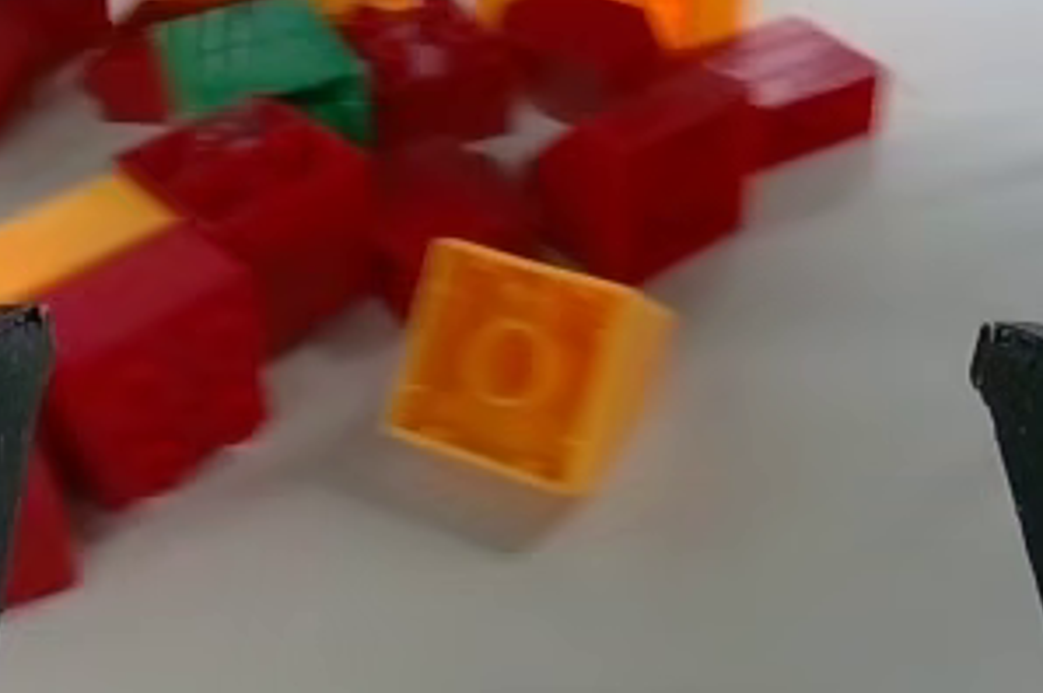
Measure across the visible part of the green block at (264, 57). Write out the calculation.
Physical size: about 4.2 cm
Endpoints: (154, 40), (365, 74)
Apparent size = sqrt((365 - 154)^2 + (74 - 40)^2) = 214 px
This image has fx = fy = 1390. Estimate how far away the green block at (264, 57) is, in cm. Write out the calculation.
Distance from the camera = focal length * physical size / apparent size = 1390 * 4.2 / 214 = 27.3 cm
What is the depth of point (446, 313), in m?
0.215
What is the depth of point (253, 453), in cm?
23.0
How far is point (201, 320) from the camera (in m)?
0.205
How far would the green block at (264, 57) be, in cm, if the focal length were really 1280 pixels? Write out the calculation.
Distance from the camera = focal length * physical size / apparent size = 1280 * 4.2 / 214 = 25.1 cm
